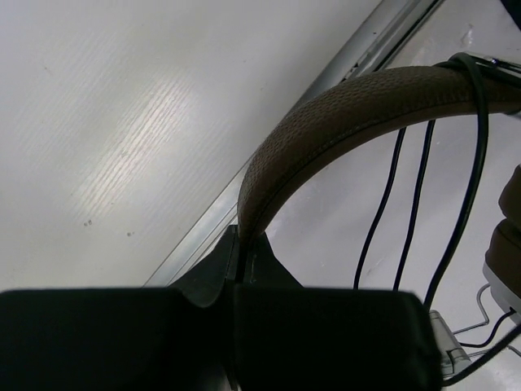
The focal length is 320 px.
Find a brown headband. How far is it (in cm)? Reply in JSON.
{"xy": [377, 103], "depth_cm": 9.4}
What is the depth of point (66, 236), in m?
0.316
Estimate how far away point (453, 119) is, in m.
0.325
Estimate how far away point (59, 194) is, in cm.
30.3
